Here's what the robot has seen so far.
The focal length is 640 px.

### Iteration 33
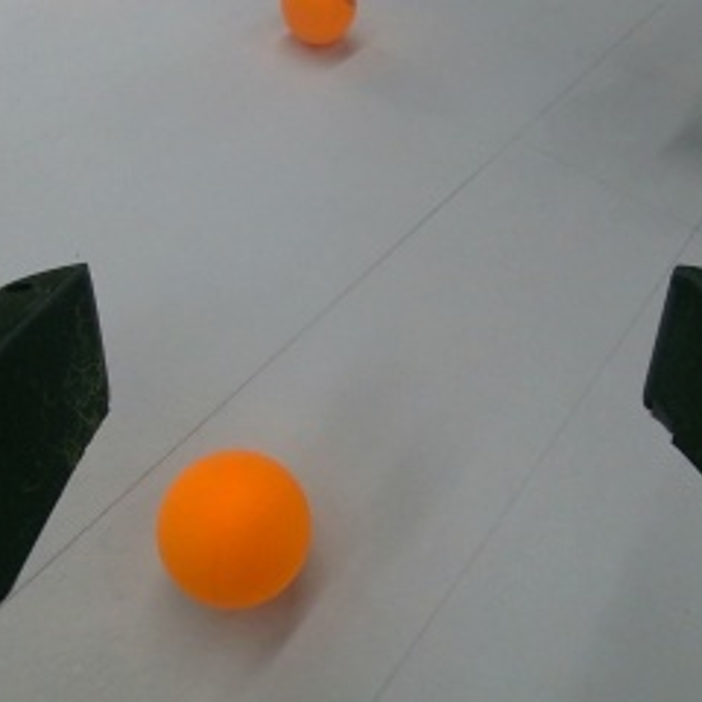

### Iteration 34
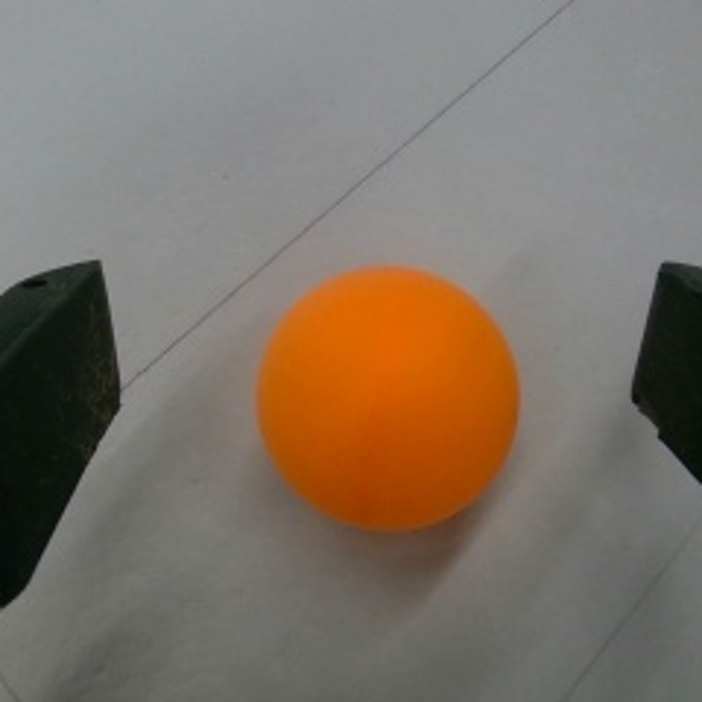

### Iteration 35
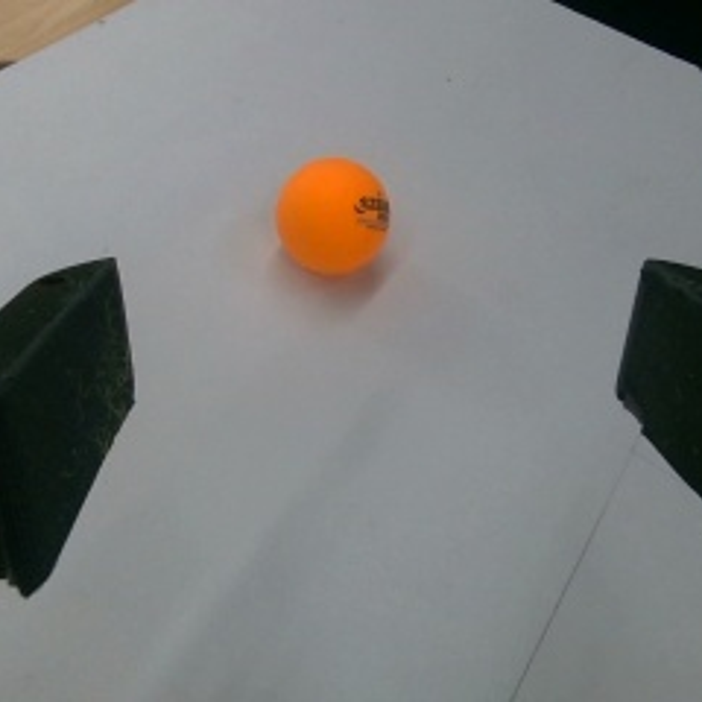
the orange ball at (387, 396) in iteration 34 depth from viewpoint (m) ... 0.083
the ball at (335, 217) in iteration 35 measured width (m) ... 0.038
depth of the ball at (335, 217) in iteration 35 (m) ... 0.204
